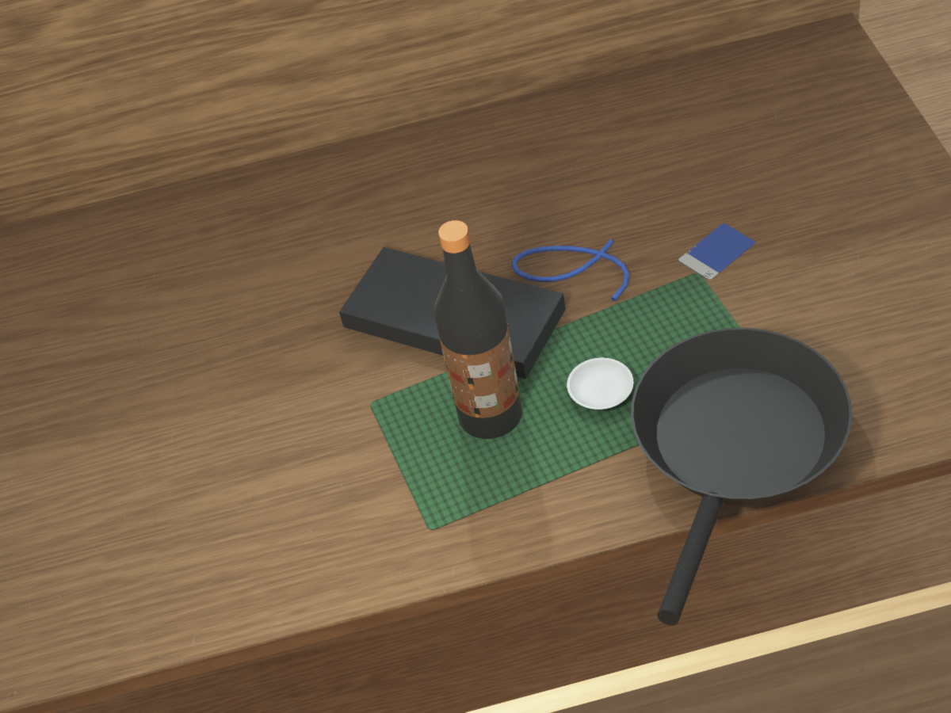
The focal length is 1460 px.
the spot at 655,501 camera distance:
160 cm
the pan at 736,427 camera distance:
165 cm
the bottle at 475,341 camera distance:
156 cm
